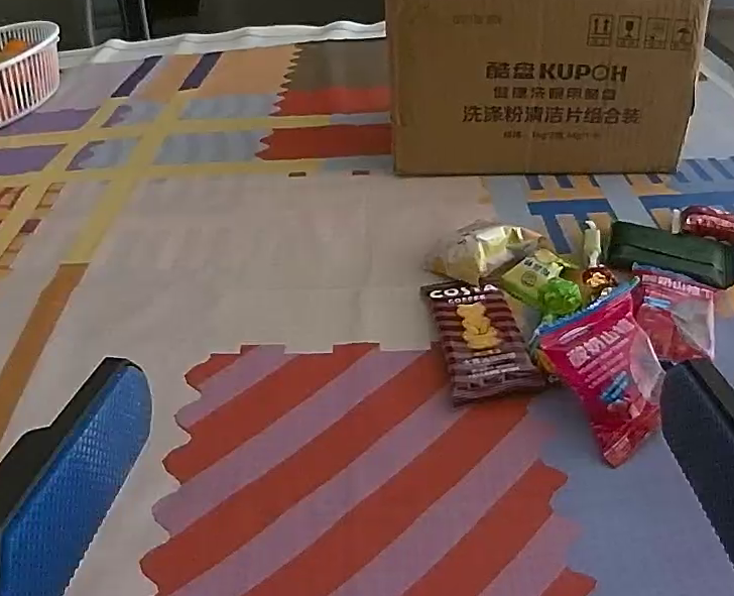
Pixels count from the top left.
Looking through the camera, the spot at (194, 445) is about 28.8cm away.
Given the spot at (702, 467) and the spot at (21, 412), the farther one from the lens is the spot at (21, 412).
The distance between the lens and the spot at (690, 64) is 37.9cm.
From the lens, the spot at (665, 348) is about 29.6cm away.
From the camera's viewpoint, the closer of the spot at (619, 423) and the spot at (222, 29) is the spot at (619, 423).
